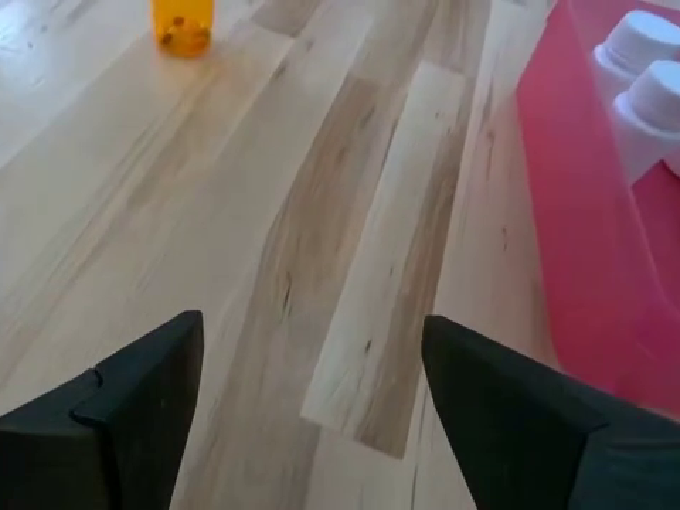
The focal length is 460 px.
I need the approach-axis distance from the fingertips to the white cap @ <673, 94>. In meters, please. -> About 0.147 meters.
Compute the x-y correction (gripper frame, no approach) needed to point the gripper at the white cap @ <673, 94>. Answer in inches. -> Right by 7.4 inches and up by 2.2 inches.
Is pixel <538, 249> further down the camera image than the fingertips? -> No.
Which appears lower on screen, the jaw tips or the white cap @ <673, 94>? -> The jaw tips.
